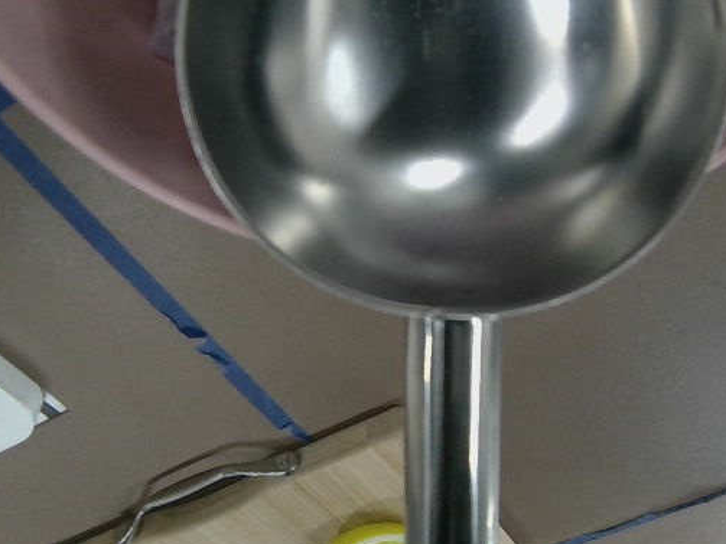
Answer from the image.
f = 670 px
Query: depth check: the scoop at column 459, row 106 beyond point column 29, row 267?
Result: no
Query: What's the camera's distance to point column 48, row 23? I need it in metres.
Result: 0.146 metres
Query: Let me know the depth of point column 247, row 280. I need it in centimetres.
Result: 28.4 centimetres
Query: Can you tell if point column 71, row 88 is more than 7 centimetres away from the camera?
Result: yes
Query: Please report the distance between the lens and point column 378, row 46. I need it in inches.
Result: 5.0 inches
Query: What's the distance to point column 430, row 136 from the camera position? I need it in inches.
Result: 5.1 inches
